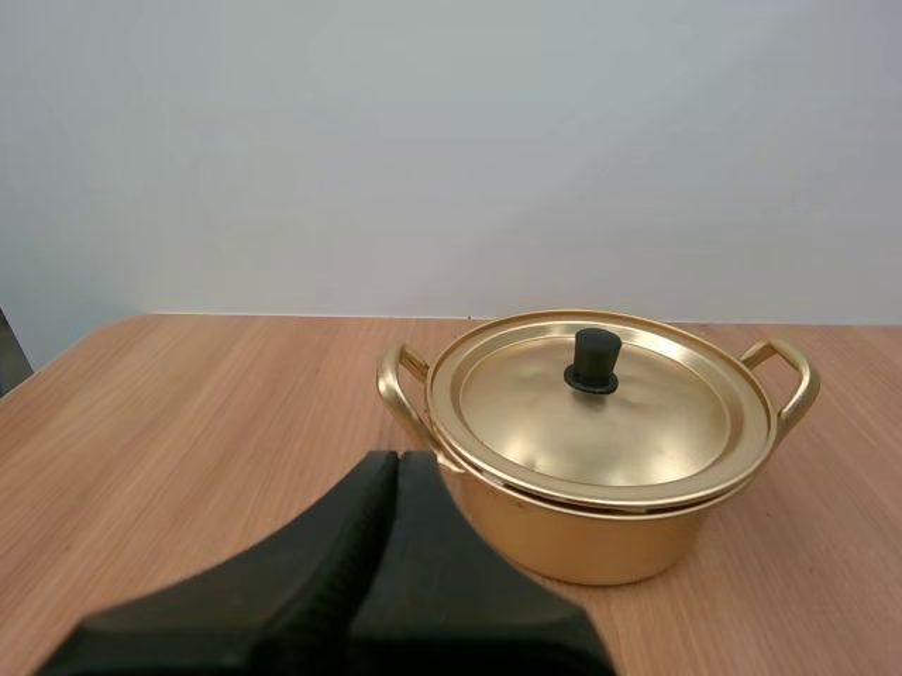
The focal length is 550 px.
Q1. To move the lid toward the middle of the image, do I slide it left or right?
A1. Left

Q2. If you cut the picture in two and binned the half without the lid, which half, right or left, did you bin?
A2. Left

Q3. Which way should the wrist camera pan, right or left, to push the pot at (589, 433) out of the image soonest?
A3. Left

